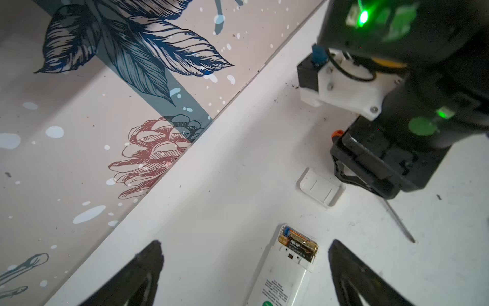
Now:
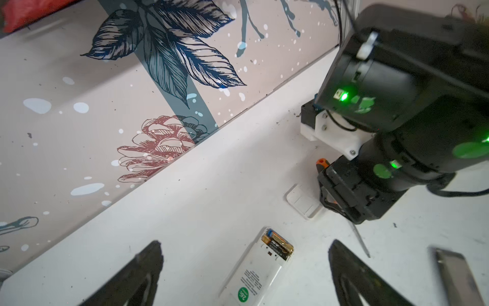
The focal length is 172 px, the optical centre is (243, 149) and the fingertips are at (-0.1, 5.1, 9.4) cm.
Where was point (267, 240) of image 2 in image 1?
[285, 241]
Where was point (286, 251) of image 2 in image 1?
[310, 250]
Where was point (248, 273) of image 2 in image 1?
[269, 283]
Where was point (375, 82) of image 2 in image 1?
out of view
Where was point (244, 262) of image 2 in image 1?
[263, 271]
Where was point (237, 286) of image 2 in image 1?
[259, 300]
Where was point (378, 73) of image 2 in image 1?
out of view
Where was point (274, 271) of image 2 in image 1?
[299, 278]
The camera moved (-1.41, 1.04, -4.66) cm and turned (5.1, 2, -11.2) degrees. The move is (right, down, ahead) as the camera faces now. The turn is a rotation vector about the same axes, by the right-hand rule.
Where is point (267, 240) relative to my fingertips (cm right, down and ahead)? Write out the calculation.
In image 1: (285, 241)
Lens distortion: small
Without the rotation = (285, 241) rotated by (-5.1, -2, 11.2) degrees = (260, 267)
Disparity in y = 267 - 240 = 27 px
Pixels from centre = 267 - 149 = 118 px
Depth = (focal length * move down - pixels from centre * move ahead) / disparity = (172 * 1.04 - 118 * (-4.66)) / 27 = (178.88 - (-549.88)) / 27 = 728.76 / 27 = 27.0 cm
Right of the camera ~ 3.7 cm
Down from the camera ~ 13.4 cm
From the fingertips = (right, down, depth) - fingertips = (3.7, 13.4, 27.0) - (-0.1, 5.1, 9.4) = (3.8, 8.3, 17.6) cm
Between the fingers? no
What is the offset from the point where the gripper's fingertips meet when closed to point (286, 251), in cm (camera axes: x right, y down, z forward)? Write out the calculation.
In image 1: (310, 250)
Lens distortion: small
Without the rotation = (310, 250) rotated by (-5.1, -2, 11.2) degrees = (284, 282)
Disparity in y = 282 - 251 = 31 px
Pixels from centre = 282 - 149 = 133 px
Depth = (focal length * move down - pixels from centre * move ahead) / disparity = (172 * 1.04 - 133 * (-4.66)) / 31 = (178.88 - (-619.78)) / 31 = 798.66 / 31 = 25.8 cm
Right of the camera ~ 6.5 cm
Down from the camera ~ 14.3 cm
From the fingertips = (right, down, depth) - fingertips = (6.5, 14.3, 25.8) - (-0.1, 5.1, 9.4) = (6.6, 9.2, 16.4) cm
Between the fingers? no
